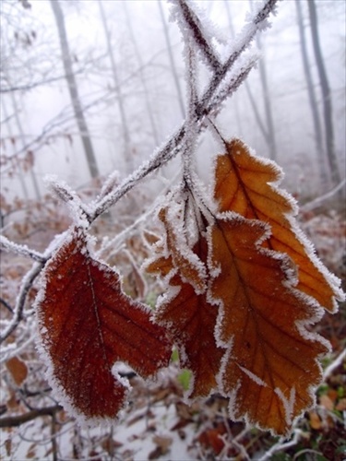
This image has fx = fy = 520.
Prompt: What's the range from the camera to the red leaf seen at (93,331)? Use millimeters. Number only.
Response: 207

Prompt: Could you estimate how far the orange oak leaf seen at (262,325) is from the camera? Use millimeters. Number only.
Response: 212

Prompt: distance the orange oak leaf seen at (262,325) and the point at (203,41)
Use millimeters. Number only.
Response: 113

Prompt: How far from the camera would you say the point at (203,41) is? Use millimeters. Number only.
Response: 190

